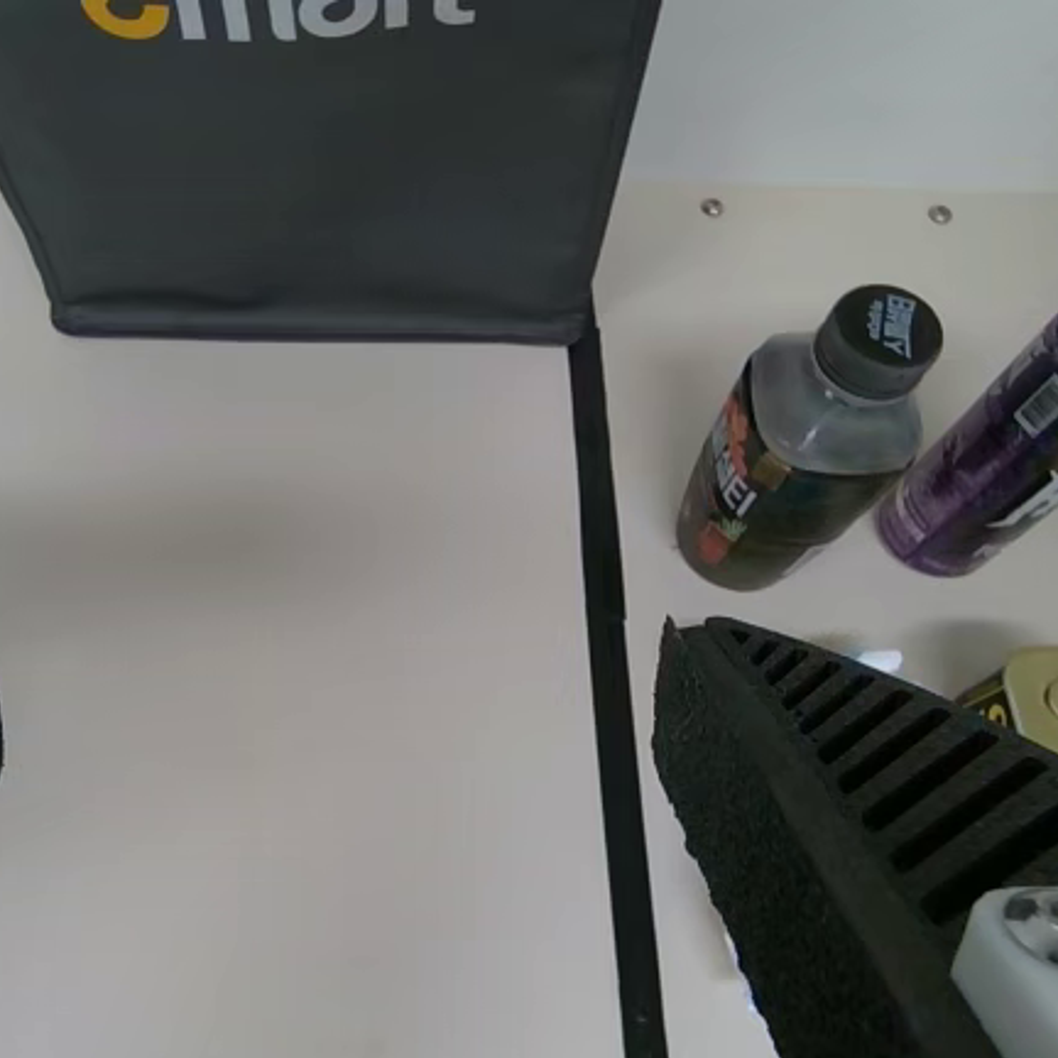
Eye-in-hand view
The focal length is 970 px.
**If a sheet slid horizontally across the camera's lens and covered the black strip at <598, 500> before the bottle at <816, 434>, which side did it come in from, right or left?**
left

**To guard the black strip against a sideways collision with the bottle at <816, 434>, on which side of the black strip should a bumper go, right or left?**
right

